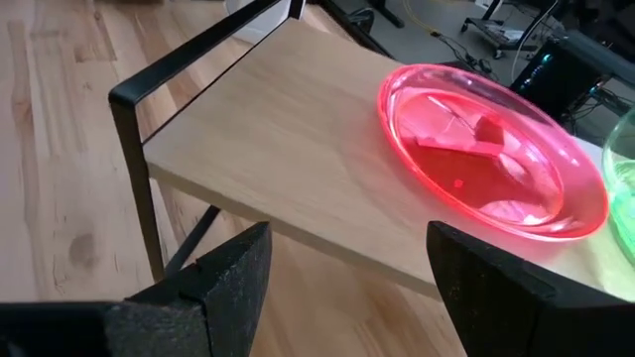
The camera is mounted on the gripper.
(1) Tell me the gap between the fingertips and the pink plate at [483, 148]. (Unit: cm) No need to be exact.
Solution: 15 centimetres from the fingertips.
